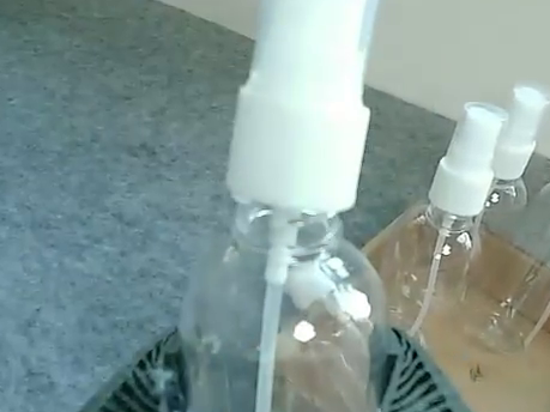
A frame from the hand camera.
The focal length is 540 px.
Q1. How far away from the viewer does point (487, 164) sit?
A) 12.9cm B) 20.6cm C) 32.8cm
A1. B) 20.6cm

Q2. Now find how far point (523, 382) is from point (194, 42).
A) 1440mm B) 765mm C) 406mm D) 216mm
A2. C) 406mm

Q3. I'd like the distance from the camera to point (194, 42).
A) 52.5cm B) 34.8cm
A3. A) 52.5cm

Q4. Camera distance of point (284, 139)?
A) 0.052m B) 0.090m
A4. B) 0.090m

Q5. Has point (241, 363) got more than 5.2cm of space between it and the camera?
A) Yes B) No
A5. A) Yes

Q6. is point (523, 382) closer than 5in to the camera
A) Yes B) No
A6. B) No

